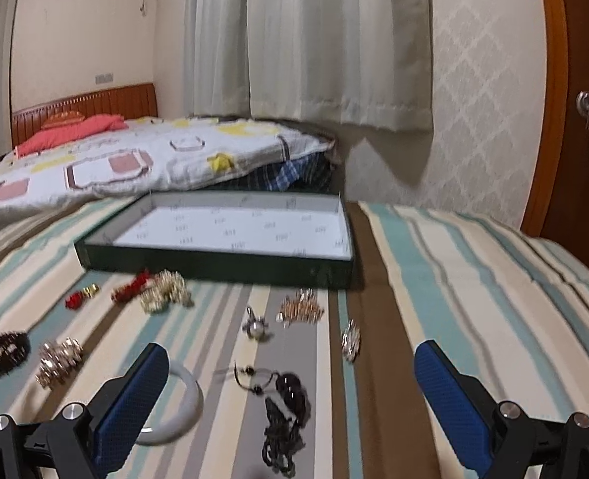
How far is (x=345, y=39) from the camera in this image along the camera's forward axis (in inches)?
33.89

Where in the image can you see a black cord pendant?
(290,391)

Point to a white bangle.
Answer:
[175,414]

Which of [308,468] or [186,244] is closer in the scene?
[308,468]

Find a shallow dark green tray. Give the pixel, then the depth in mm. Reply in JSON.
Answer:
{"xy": [219, 265], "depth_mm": 294}

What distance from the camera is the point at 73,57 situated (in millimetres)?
1739

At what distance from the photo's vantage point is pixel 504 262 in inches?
13.95

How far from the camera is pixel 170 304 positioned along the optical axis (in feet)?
0.873

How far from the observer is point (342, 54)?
902mm

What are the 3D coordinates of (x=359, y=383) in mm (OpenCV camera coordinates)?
(47, 100, 193)

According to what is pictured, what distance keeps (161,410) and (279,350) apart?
0.100m

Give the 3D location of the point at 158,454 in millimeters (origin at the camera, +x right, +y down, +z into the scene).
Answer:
(-81, 126, 132)

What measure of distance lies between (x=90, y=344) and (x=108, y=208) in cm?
39.8

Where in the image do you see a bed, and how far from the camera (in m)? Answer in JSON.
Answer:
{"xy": [100, 166], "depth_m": 0.725}

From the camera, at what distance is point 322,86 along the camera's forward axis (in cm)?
96.5

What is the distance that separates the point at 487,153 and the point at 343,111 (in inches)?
20.11

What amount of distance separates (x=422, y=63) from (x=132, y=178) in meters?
0.884

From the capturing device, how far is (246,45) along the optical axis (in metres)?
1.253

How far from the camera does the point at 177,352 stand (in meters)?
0.213

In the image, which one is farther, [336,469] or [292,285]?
[292,285]

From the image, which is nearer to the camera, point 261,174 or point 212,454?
point 212,454
